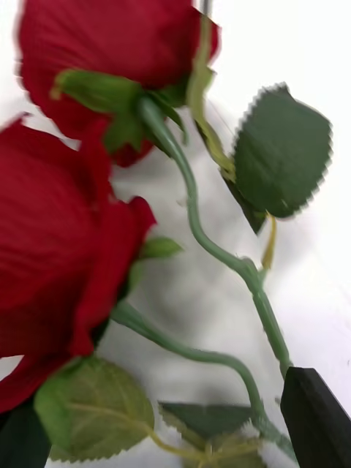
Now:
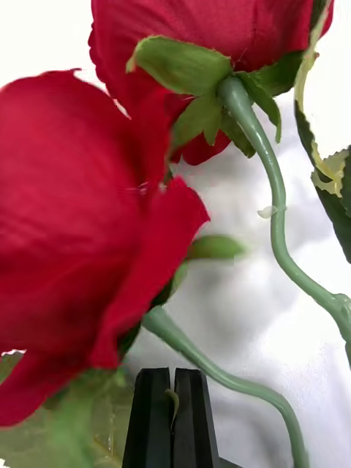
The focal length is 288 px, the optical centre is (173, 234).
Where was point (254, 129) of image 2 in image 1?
[166, 136]
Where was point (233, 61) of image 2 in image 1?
[141, 83]
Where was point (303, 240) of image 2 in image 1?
[221, 224]
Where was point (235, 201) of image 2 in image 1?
[162, 197]
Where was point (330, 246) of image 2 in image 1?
[242, 225]
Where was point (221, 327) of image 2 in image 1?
[161, 302]
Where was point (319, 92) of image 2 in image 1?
[224, 102]
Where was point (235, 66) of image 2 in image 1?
[143, 88]
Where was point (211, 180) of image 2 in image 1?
[140, 182]
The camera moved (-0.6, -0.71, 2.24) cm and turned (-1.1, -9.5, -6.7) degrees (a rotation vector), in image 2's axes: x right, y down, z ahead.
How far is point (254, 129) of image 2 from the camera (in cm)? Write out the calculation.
Same point in image 1: (166, 136)
Lens distortion: small
Without the rotation = (166, 136) rotated by (1.1, 9.5, 6.7) degrees = (226, 131)
Disparity in x = 226 - 254 = -28 px
Pixels from centre = 226 - 173 = 53 px
Depth = (focal length * move right - pixels from centre * move ahead) / disparity = (288 * (-0.6) - 53 * 2.24) / (-28) = (-172.8 - 118.72) / (-28) = -291.52 / (-28) = 10.4 cm
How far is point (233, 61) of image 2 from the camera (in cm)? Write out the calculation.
Same point in image 1: (141, 83)
Lens distortion: small
Without the rotation = (141, 83) rotated by (1.1, 9.5, 6.7) degrees = (207, 76)
Disparity in x = 207 - 233 = -26 px
Pixels from centre = 207 - 173 = 34 px
Depth = (focal length * move right - pixels from centre * move ahead) / disparity = (288 * (-0.6) - 34 * 2.24) / (-26) = (-172.8 - 76.16) / (-26) = -248.96 / (-26) = 9.6 cm
